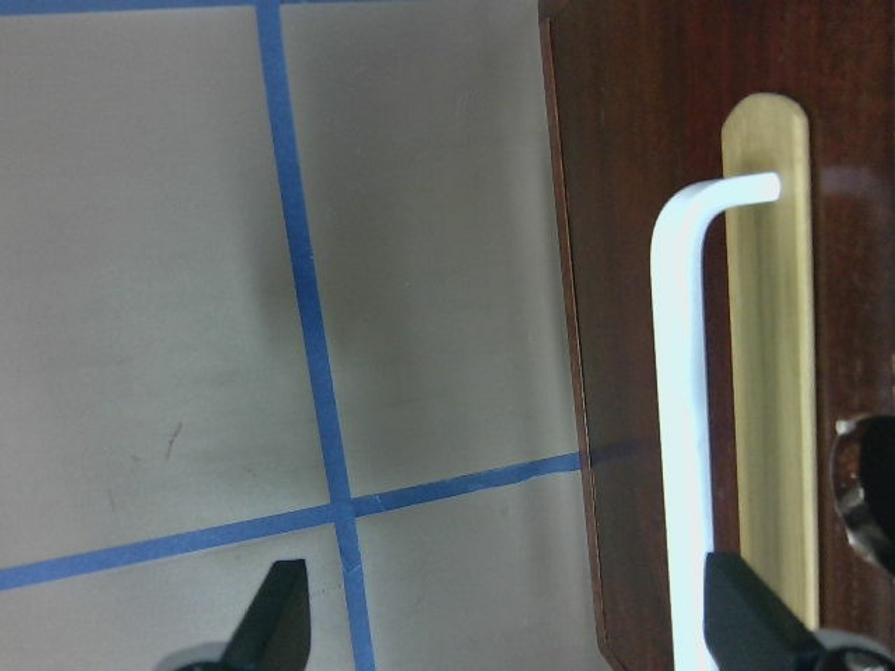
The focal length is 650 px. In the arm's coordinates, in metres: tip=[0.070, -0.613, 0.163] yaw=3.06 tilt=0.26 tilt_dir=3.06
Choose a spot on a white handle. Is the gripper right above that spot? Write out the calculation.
White handle: at (685, 217)
Spot straight below the gripper: (394, 419)
Error right in the picture ≈ 0.050 m
Error up in the picture ≈ 0.086 m
Picture right, in the arm's axes = (cos(yaw), sin(yaw)) = (cos(3.06), sin(3.06)) = (-0.997, 0.082)
Picture up, in the arm's axes = (-sin(yaw), cos(yaw)) = (-0.082, -0.997)
Move = error right × picture right + error up × picture up = 0.050 × (-0.997, 0.082) + 0.086 × (-0.082, -0.997) = (-0.057, -0.082) m
New position = tip + move = (0.070, -0.613) + (-0.057, -0.082) = (0.013, -0.695) m
Length of the move = √((-0.057)² + (-0.082)²) = 0.100 m
Lined up (within 0.02 m)? 0.100 ≥ 0.02, so no
